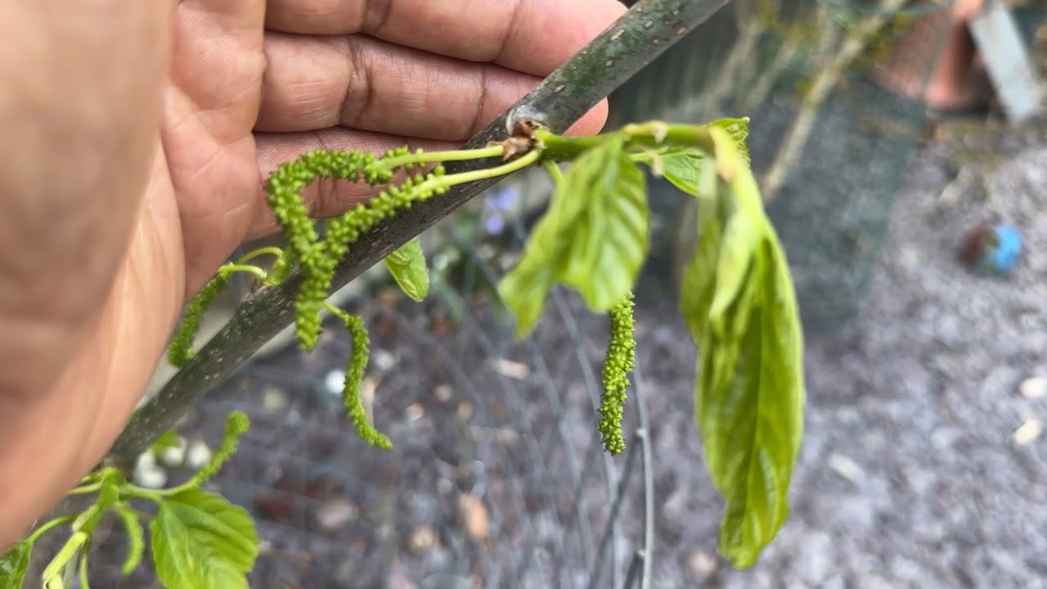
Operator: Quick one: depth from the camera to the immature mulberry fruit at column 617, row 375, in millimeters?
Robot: 230 mm
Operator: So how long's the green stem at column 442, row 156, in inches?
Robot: 1.1 in
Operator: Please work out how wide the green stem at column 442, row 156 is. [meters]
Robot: 0.002 m
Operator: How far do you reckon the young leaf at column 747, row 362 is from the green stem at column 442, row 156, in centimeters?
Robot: 7.8 cm
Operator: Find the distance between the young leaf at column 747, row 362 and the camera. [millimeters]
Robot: 209 mm
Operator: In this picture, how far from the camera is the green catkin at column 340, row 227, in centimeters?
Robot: 22.4 cm
